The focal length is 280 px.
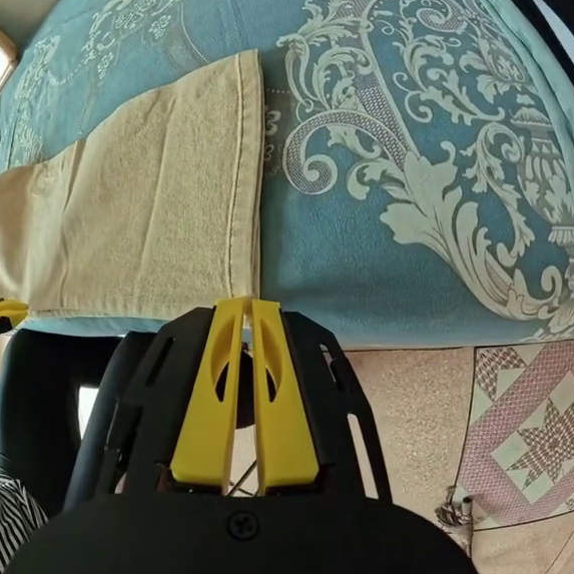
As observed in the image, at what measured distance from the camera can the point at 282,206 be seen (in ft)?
0.70

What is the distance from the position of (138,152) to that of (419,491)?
106.7 cm

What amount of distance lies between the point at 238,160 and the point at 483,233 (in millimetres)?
191

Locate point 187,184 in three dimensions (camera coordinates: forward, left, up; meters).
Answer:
(0.236, 0.087, 0.094)

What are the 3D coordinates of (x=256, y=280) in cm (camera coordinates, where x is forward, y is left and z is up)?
(21.0, 2.2, 0.5)

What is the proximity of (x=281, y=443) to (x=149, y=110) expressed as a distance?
342mm

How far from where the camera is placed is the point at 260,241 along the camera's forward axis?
0.712ft

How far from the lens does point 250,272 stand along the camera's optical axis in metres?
0.21

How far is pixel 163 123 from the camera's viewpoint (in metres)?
0.25

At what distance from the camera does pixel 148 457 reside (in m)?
0.05

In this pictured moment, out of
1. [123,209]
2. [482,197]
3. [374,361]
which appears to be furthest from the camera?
[374,361]

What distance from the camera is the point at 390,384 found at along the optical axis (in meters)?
0.72

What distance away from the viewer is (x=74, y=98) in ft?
1.07

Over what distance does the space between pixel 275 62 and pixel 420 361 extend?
0.72 m

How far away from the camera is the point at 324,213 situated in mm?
202

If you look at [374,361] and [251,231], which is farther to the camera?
[374,361]

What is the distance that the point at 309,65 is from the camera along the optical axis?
8.26 inches

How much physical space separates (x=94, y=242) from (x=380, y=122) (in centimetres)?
32.0

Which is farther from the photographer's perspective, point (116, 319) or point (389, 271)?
point (116, 319)

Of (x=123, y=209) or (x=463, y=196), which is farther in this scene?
(x=123, y=209)

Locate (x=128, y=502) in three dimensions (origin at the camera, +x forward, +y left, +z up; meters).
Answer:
(0.039, 0.030, -0.043)

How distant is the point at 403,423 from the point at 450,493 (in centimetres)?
32.6

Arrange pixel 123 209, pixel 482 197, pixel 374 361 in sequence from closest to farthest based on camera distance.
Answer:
pixel 482 197, pixel 123 209, pixel 374 361
